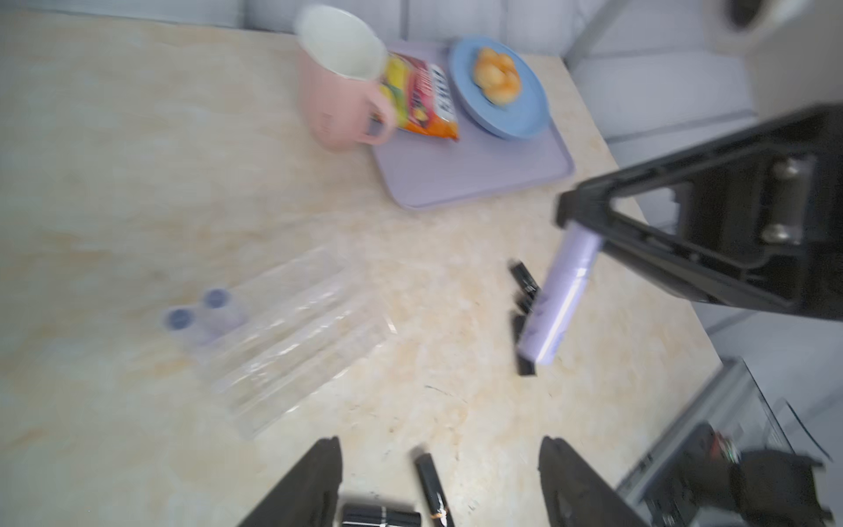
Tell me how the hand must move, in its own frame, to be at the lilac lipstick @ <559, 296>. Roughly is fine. Right: 5 cm, up: 3 cm and forward: 4 cm
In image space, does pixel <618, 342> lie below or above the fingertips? Above
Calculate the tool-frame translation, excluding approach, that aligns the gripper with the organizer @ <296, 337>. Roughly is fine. Left: 13 cm and down: 9 cm
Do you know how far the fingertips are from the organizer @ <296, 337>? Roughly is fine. About 23 cm
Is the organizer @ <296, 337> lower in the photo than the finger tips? No
